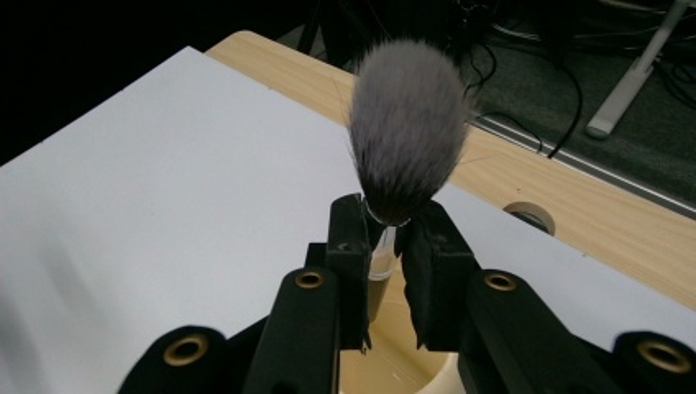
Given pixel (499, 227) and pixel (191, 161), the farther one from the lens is pixel (191, 161).
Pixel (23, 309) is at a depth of 0.343 meters.
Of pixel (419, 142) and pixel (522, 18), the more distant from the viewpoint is pixel (522, 18).
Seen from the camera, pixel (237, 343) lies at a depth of 0.063 meters.
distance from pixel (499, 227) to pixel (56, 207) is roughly 0.482 meters
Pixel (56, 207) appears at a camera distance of 0.412 meters.
